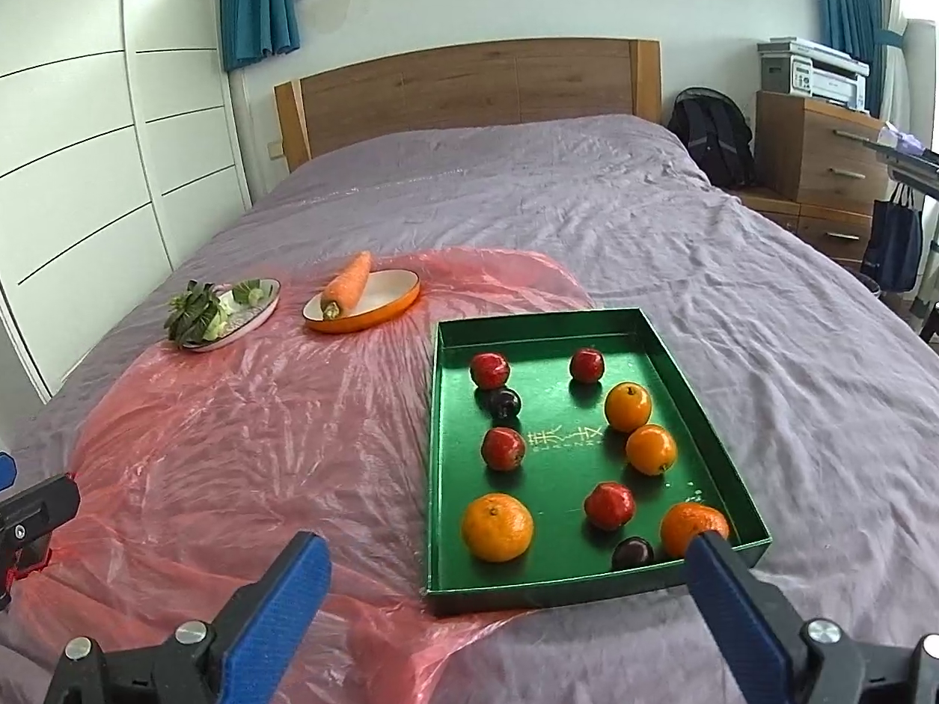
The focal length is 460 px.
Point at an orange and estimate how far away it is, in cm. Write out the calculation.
Position in the image: (497, 526)
Edges: (461, 527), (533, 527)
Span in pixels = 533 - 461 = 72 px
Physical span ~ 4.5 cm
Depth = focal length * physical span / span in pixels = 460 * 4.5 / 72 = 28.8 cm
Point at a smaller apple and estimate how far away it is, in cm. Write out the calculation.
Position in the image: (610, 506)
Edges: (592, 524), (627, 488)
Span in pixels = sqrt((627 - 592)**2 + (524 - 488)**2) = 50 px
Physical span ~ 3.3 cm
Depth = focal length * physical span / span in pixels = 460 * 3.3 / 50 = 30.4 cm
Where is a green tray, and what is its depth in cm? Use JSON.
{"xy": [572, 452], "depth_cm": 36.3}
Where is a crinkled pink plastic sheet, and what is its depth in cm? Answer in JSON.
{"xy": [203, 462], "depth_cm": 38.3}
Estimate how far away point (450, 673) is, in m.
0.224
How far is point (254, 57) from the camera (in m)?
1.302
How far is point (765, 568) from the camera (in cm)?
26.0
